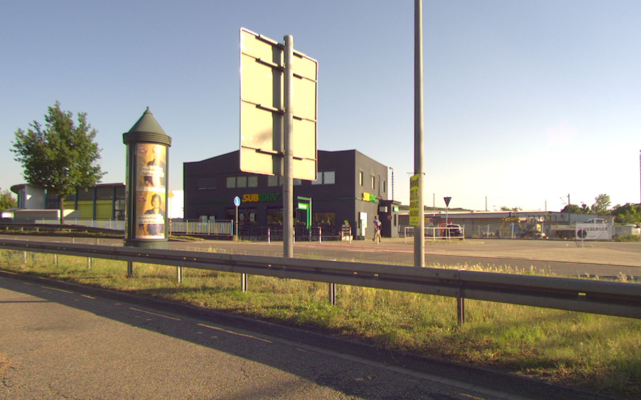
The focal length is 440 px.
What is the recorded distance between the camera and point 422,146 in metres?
8.16

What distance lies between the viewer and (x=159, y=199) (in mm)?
16634

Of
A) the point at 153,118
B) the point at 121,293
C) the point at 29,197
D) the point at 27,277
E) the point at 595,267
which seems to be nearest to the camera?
the point at 121,293

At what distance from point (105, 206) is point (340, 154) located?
32652 mm

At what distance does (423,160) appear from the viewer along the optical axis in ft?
26.8

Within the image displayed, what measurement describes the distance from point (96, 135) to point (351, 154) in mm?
20809

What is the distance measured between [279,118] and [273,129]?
14.1 inches

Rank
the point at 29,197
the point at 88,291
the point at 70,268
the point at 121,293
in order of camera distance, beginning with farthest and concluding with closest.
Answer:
1. the point at 29,197
2. the point at 70,268
3. the point at 88,291
4. the point at 121,293

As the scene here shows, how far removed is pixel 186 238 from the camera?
28.6 metres

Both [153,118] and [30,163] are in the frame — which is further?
[30,163]

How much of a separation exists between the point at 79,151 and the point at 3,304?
1235 inches

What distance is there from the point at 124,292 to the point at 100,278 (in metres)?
2.26

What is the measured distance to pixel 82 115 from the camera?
117ft

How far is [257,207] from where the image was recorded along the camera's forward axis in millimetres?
40556

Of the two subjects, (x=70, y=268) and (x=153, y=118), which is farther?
(x=153, y=118)

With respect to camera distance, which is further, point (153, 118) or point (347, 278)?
point (153, 118)

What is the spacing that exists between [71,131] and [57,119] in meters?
1.50

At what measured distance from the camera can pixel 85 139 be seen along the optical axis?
3579 cm

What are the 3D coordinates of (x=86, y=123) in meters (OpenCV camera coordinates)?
(-18.41, -5.82, 35.61)

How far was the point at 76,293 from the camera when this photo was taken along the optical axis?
9.28 meters

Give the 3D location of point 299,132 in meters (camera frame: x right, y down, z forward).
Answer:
(-0.50, -1.60, 10.95)

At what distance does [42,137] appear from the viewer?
36.0m

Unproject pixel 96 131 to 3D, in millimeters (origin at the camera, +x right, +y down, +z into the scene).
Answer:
(-18089, -5395, 36566)
